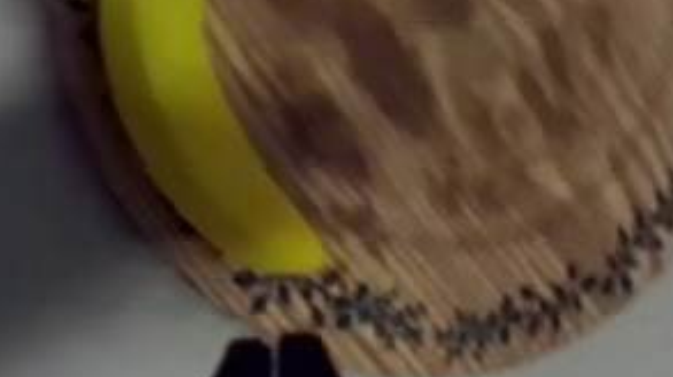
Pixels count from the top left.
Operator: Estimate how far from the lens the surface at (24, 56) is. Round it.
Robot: about 27 cm
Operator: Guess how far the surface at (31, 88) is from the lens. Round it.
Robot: about 27 cm
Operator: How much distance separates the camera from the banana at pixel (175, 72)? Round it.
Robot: about 25 cm
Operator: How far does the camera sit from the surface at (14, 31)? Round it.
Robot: about 27 cm
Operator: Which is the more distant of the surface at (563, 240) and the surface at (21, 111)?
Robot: the surface at (563, 240)
